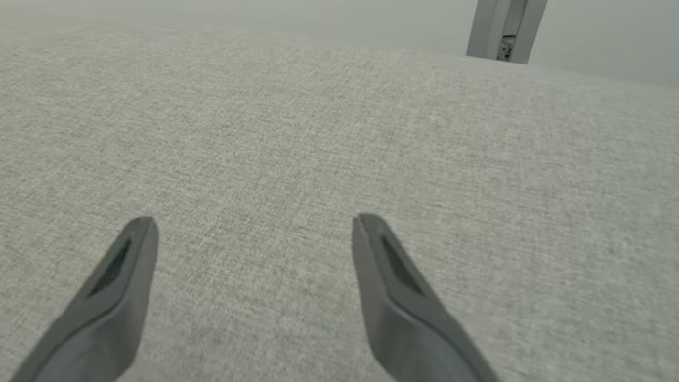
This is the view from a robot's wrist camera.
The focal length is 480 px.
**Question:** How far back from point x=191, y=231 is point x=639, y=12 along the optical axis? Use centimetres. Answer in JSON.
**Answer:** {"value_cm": 36.9}

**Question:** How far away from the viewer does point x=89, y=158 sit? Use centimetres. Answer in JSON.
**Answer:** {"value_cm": 16.9}

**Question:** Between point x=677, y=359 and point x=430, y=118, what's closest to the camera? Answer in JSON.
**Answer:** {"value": "point x=677, y=359"}

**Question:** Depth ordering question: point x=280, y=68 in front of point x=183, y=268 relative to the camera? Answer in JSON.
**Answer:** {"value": false}

